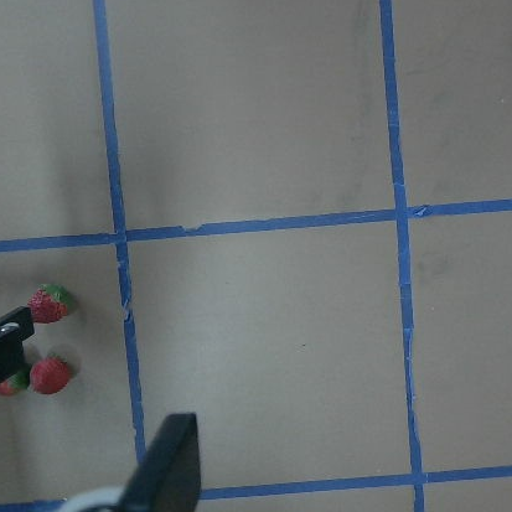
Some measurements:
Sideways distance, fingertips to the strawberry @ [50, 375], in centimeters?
left by 24.7
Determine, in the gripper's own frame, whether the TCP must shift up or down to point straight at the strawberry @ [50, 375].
down
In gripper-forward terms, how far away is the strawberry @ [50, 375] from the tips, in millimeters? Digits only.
308
